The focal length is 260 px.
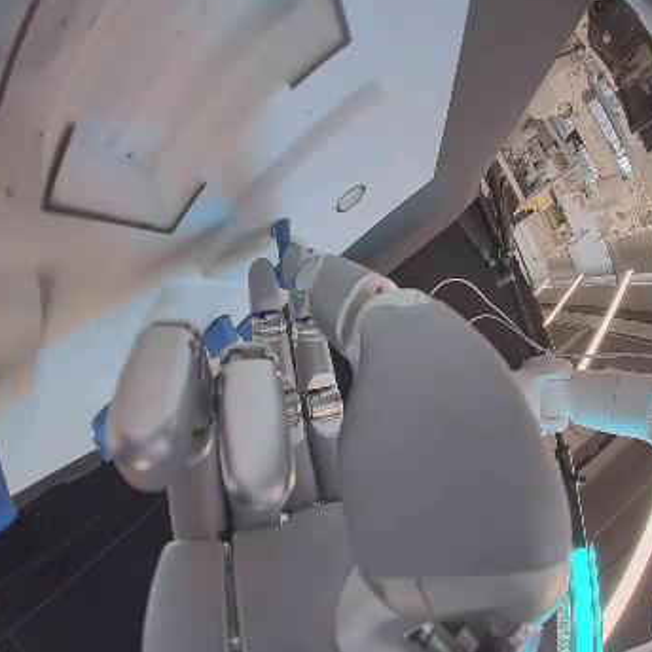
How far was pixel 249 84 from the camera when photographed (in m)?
0.05

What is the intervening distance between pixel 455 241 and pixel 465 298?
128mm

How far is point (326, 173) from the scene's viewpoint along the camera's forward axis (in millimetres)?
129

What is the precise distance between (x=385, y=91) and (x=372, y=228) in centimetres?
16.9

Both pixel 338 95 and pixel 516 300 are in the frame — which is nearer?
pixel 338 95

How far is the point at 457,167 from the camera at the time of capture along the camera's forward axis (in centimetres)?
25.8

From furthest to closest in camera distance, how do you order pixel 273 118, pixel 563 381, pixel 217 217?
pixel 563 381, pixel 217 217, pixel 273 118

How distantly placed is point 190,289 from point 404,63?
0.14 m

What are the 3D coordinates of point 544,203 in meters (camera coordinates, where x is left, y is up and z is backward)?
(-2.577, 1.262, -2.245)

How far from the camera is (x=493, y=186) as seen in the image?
0.53 meters

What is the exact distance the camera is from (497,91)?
5.72 inches

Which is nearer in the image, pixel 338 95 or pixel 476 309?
pixel 338 95

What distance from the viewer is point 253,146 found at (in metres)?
0.08

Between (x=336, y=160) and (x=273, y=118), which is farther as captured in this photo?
(x=336, y=160)

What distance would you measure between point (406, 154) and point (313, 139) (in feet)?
0.31

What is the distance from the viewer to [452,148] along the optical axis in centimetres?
20.2

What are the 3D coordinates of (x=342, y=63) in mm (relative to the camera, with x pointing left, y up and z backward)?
(-3, 76, -75)

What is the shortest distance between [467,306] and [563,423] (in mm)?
353

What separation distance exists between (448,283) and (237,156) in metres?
0.65

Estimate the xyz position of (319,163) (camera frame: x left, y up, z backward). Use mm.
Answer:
(5, 64, -119)

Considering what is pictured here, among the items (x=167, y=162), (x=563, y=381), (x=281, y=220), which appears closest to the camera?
(x=167, y=162)

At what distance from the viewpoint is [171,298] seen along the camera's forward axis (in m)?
0.13

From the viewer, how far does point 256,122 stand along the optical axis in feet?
0.25
